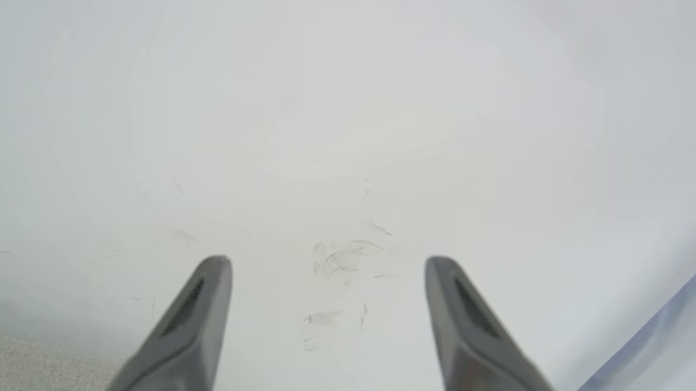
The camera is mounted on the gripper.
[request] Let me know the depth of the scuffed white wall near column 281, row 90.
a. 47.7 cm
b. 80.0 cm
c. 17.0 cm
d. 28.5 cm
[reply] a
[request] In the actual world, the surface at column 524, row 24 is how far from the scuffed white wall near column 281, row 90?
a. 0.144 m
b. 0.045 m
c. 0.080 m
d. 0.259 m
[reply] d
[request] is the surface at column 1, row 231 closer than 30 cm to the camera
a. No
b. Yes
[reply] a
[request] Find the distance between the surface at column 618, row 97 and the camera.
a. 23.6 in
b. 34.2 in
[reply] a
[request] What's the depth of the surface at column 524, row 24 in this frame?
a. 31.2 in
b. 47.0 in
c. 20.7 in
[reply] c
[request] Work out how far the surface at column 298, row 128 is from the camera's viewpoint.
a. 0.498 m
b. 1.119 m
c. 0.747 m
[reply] a
